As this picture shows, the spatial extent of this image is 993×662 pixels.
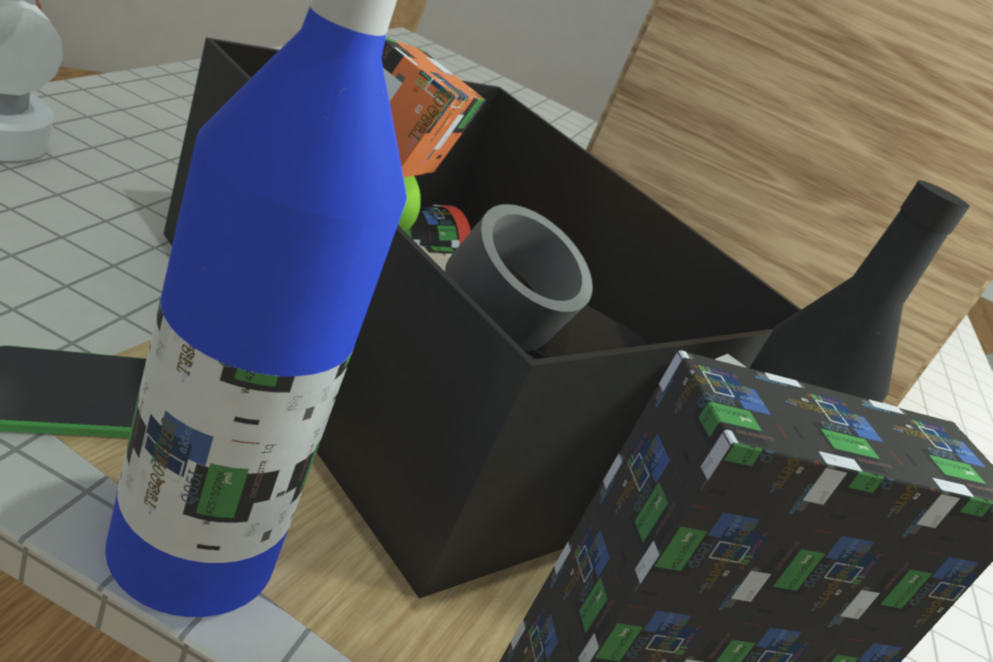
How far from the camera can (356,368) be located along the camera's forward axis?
0.537 m

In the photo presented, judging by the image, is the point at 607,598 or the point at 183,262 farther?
the point at 607,598

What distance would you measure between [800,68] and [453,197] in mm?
363

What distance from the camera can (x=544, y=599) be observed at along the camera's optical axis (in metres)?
0.446

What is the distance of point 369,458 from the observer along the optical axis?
53.3cm

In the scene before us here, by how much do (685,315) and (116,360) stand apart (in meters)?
0.424

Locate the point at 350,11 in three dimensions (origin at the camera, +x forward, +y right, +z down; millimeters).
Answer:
(322, -53, -117)

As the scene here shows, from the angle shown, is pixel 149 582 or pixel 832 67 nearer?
pixel 149 582

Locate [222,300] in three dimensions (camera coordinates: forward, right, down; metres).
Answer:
(0.351, -0.109, -0.012)

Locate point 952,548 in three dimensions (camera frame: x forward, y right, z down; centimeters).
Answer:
(38.3, 19.8, 9.5)

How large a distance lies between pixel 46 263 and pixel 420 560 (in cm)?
36.1

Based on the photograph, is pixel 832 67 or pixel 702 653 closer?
pixel 702 653

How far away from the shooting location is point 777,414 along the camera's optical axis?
14.30 inches

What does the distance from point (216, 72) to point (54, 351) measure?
234 mm

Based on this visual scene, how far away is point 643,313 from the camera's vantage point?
2.439 ft

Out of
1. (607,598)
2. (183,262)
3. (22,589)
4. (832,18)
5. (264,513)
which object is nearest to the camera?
(183,262)

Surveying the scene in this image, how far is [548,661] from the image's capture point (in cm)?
42.5

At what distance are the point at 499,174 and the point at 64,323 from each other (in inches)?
16.68

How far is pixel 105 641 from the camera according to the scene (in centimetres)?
120.5

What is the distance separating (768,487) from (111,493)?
0.351 meters

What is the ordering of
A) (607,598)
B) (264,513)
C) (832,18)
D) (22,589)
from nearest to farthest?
1. (607,598)
2. (264,513)
3. (832,18)
4. (22,589)

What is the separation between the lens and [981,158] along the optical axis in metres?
0.845

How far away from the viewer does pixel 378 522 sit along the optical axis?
531 mm
